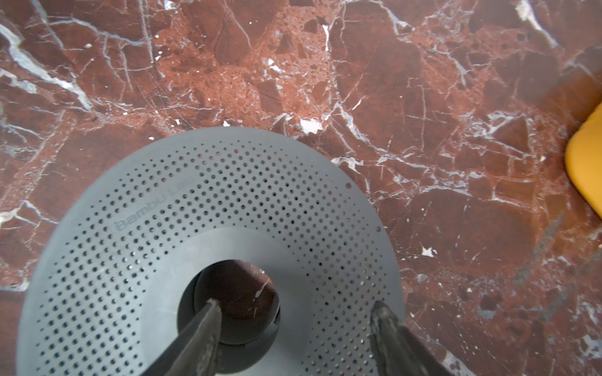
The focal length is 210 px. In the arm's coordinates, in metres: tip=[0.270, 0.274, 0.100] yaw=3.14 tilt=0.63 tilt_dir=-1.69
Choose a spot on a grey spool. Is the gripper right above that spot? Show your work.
Grey spool: pixel (220, 193)
Where the gripper would land: (287, 293)
Offset right in the image ≈ -0.038 m
Offset up in the image ≈ 0.052 m
Image right, in the arm's axes = (cos(yaw), sin(yaw)) = (cos(3.14), sin(3.14)) = (-1.000, 0.002)
Image up, in the arm's axes = (-sin(yaw), cos(yaw)) = (-0.002, -1.000)
Move = offset right * image right + offset up * image up = -0.038 * (-1.000, 0.002) + 0.052 * (-0.002, -1.000) = (0.038, -0.052) m
Target = tip + move = (0.270, 0.274) + (0.038, -0.052) = (0.308, 0.222) m
Distance to move = sqrt(0.038^2 + (-0.052)^2) = 0.064 m
Lined up (within 0.02 m)? 0.064 >= 0.02, so no
